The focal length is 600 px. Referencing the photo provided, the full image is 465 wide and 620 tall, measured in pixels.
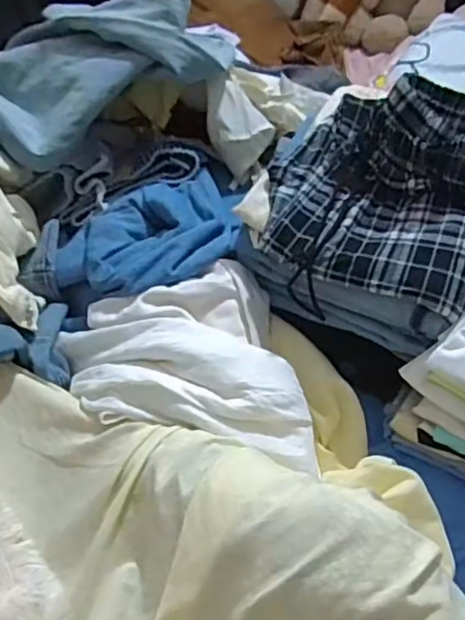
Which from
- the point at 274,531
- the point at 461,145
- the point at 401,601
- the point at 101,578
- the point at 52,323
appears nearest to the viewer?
the point at 401,601

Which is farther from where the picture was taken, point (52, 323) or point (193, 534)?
point (52, 323)

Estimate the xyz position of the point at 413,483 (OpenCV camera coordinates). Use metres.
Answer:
(0.170, 0.163, 0.538)

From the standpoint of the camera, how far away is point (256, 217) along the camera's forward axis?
25.50 inches

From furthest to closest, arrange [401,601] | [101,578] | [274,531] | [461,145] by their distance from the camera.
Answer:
[461,145] > [101,578] > [274,531] > [401,601]

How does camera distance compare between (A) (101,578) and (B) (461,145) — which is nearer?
(A) (101,578)

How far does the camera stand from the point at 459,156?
59.2cm

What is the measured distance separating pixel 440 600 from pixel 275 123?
2.158 ft

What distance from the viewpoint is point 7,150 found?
2.354 ft

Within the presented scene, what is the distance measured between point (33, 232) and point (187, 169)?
0.193 metres

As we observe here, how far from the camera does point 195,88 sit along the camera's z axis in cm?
84.7

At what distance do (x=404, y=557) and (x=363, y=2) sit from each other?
1054 mm

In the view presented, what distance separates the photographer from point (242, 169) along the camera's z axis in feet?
2.809

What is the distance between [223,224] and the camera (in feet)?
2.354

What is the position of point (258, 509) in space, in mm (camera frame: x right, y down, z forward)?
(19, 151, 442)

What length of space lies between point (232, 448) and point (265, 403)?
6.4 cm

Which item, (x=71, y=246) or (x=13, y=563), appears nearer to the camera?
(x=13, y=563)

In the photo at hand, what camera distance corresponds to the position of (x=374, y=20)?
114.8 cm

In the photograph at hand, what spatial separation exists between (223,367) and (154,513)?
0.491 feet

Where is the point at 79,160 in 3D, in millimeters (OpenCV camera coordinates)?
(-167, -161, 743)

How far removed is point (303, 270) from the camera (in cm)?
61.5

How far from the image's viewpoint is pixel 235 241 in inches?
26.62

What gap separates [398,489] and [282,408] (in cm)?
13.5
